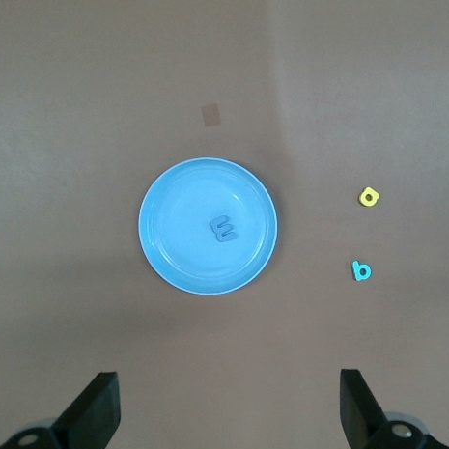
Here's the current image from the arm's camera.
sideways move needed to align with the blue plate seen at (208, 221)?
Should be 6.0 cm to the left.
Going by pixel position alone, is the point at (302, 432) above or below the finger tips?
The point at (302, 432) appears below the finger tips in the photo.
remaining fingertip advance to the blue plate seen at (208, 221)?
39.5 cm from the fingertips.
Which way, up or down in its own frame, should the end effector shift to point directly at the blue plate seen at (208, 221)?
Move the gripper up.
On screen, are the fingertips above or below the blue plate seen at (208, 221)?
The fingertips appear below the blue plate seen at (208, 221) in the photo.
